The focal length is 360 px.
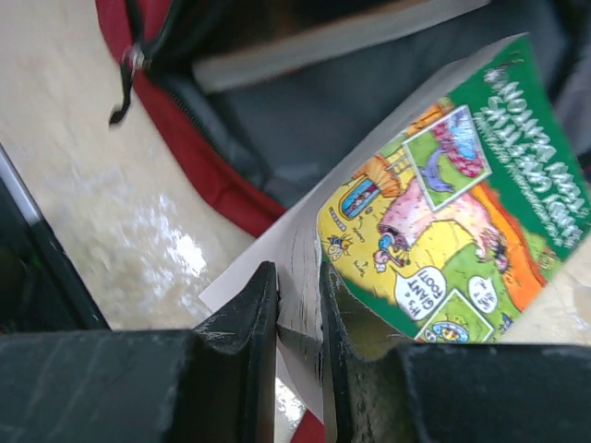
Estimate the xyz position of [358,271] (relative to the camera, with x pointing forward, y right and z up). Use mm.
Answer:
(170, 26, -21)

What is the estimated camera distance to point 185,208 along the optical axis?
26.1cm

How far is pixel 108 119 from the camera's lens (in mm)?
279

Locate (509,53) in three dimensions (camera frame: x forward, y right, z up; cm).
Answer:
(19.2, 11.1, 9.4)

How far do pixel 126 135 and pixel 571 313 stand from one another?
335 millimetres

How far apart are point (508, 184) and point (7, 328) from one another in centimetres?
31.5

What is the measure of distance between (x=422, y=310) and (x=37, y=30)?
0.366 meters

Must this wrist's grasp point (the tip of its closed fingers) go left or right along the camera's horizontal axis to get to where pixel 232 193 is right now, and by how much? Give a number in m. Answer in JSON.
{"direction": "left", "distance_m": 0.045}

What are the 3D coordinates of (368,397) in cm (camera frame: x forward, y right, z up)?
(5.6, 1.0, -2.6)

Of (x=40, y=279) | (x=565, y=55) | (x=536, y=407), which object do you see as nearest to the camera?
(x=536, y=407)

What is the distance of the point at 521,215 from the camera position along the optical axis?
0.193 m

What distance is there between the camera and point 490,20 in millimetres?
240

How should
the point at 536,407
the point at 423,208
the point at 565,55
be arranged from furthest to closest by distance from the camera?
the point at 565,55 → the point at 423,208 → the point at 536,407

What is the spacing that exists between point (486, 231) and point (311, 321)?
122 millimetres

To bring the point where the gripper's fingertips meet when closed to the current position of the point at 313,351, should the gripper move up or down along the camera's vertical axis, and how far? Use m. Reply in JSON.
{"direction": "down", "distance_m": 0.021}

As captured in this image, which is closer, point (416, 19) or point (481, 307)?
point (481, 307)

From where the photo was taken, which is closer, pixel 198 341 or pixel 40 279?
pixel 198 341

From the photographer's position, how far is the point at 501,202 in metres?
0.190

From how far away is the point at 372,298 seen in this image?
17.2 cm

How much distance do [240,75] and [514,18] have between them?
182 millimetres

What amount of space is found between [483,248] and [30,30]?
1.249 ft

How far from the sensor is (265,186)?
22.9cm

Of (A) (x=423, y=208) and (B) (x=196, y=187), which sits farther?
(B) (x=196, y=187)

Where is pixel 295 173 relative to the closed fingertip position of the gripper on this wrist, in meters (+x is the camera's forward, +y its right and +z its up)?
(0.080, -0.003, 0.052)

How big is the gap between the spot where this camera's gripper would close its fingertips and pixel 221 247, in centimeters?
11.8

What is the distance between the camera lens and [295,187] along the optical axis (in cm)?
22.8

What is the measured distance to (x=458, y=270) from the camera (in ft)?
0.611
